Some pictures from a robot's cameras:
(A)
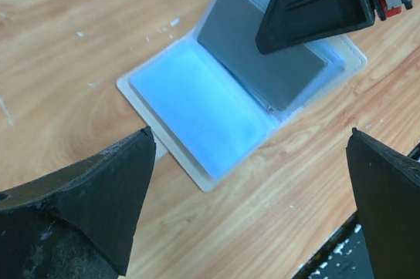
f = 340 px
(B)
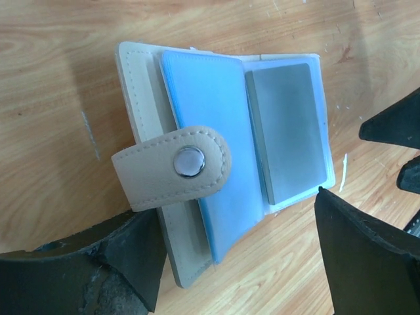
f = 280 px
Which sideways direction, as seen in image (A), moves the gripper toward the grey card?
right
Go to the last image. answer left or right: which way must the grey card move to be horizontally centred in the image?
left
